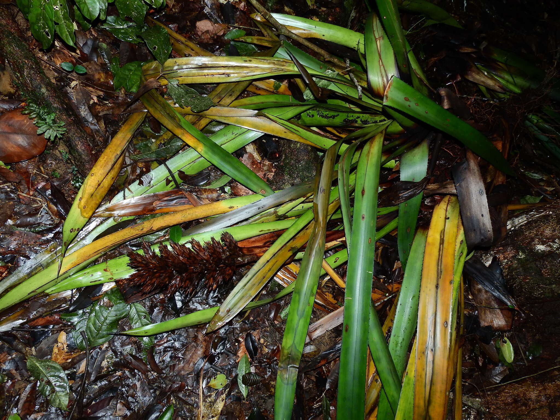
Quick check: how far is the spot at pixel (450, 312) from the cut bromeliad leaf near (99, 180)?
Answer:
~62.8 centimetres.
is the camera less than 30 centimetres away from the spot at pixel (450, 312)
Answer:
No.
Please compute the straight-line distance between the dark green foliage near (44, 121) and the spot at pixel (98, 42).
Answer:
~18.7 centimetres.
is the camera less than 34 centimetres away from the cut bromeliad leaf near (99, 180)
Answer:
No.
In the actual world, the spot at pixel (407, 189) is how far from the spot at pixel (54, 157)?
Answer:
~64.1 centimetres.
What's the distance from my viewpoint to the spot at pixel (98, 42)?
Answer:
~62.1 centimetres.
What's the z-distance of the dark green foliage near (44, 121) from the camera?
Answer:
~56.4 centimetres.
